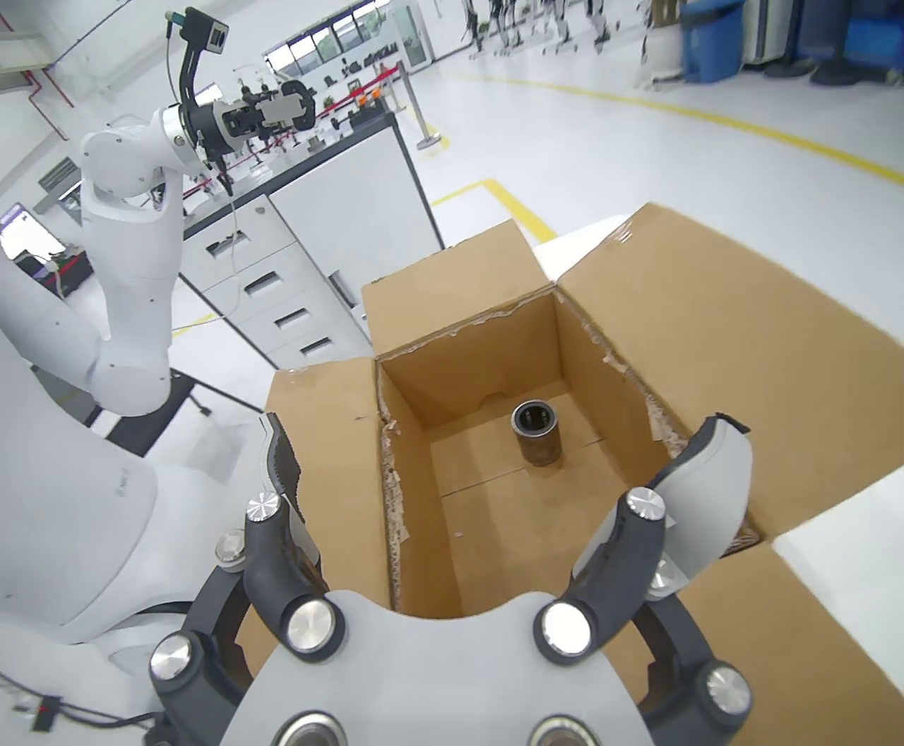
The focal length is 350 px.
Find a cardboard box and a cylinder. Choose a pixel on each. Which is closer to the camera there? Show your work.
Cardboard box: at (425, 508), depth ≈ 37.2 cm
Cylinder: at (534, 423), depth ≈ 41.8 cm
Depths: 37.2 < 41.8
Closer to the camera: cardboard box
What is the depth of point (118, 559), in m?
0.328
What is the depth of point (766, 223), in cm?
140.1
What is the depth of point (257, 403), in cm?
179.0
